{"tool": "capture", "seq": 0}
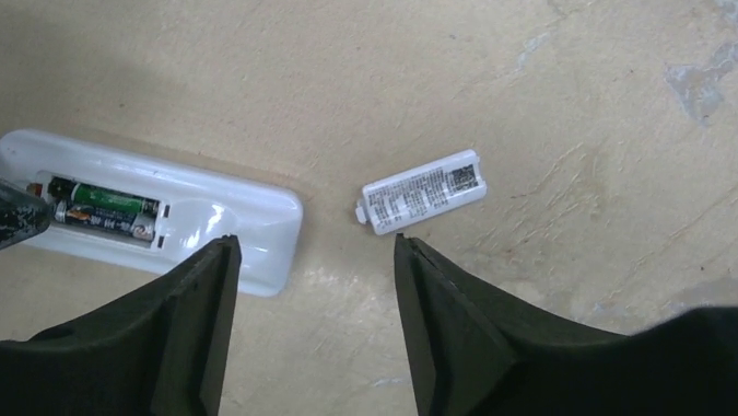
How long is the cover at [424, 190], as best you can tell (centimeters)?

6.1

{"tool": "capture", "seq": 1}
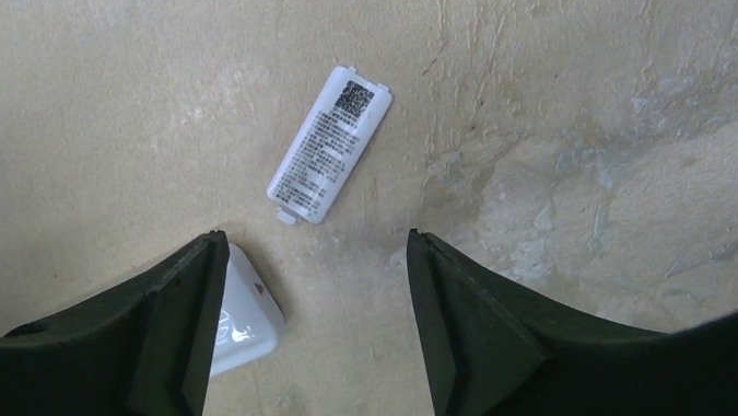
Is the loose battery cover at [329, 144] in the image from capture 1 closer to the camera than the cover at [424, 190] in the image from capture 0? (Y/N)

Y.

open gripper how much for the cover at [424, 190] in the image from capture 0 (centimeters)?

2.4

